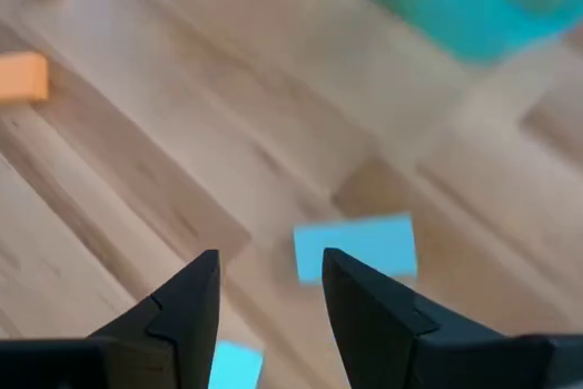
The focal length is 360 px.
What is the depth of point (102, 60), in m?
0.252
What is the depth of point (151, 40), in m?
0.242
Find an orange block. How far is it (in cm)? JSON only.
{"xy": [6, 77], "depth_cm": 25.8}
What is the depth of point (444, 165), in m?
0.195
